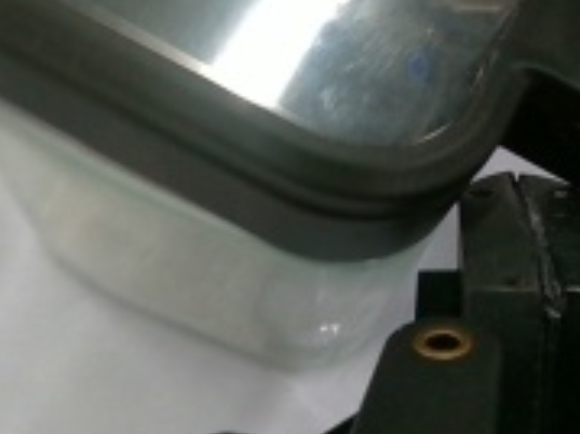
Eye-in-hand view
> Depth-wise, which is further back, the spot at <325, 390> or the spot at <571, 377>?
It's the spot at <325, 390>.
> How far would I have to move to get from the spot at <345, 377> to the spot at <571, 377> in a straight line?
About 2.9 inches.
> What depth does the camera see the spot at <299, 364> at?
Depth: 5.9 inches.
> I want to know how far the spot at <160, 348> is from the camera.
It's 5.9 inches away.
